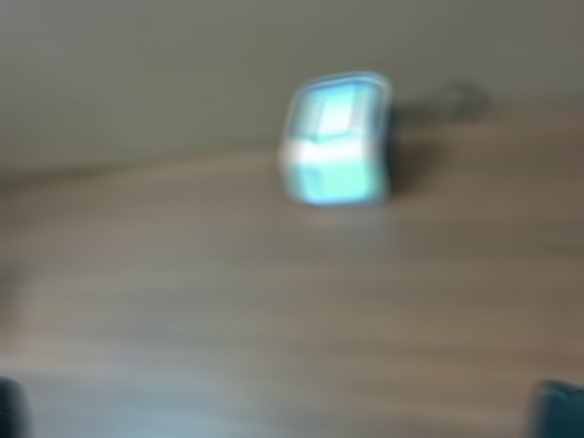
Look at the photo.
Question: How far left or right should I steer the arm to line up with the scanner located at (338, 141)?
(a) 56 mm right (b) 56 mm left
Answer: a

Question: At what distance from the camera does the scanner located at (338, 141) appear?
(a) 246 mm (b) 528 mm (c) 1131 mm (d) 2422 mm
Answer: b

